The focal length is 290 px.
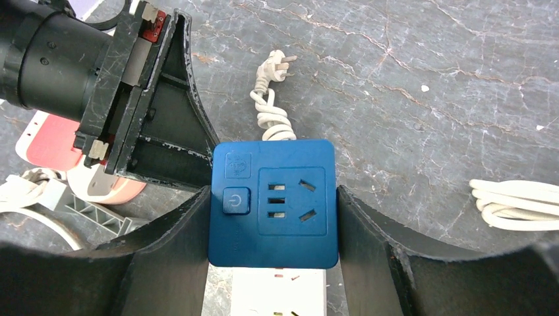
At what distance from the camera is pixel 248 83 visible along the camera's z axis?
334 mm

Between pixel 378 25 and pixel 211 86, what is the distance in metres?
0.202

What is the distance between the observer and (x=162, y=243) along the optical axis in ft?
0.256

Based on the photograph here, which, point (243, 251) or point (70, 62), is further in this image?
point (70, 62)

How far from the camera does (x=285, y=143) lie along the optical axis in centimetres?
13.6

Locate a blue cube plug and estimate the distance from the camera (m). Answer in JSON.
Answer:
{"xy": [273, 201], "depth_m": 0.132}

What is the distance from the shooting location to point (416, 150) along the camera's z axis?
26.5 cm

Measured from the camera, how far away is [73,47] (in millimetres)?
148

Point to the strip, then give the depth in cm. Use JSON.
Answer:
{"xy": [277, 289], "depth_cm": 23.4}

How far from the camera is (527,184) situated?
211 mm

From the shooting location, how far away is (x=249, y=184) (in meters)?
0.132

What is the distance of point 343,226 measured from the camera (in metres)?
0.123

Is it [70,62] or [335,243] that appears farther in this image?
[70,62]

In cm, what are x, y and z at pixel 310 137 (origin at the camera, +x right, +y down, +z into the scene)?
(3.3, -2.2, 29.5)

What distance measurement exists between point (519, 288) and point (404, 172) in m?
0.239

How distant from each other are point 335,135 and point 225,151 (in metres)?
0.174

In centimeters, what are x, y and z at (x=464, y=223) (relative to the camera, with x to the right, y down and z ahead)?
(15.8, 5.5, 23.9)

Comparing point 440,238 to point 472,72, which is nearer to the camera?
point 440,238
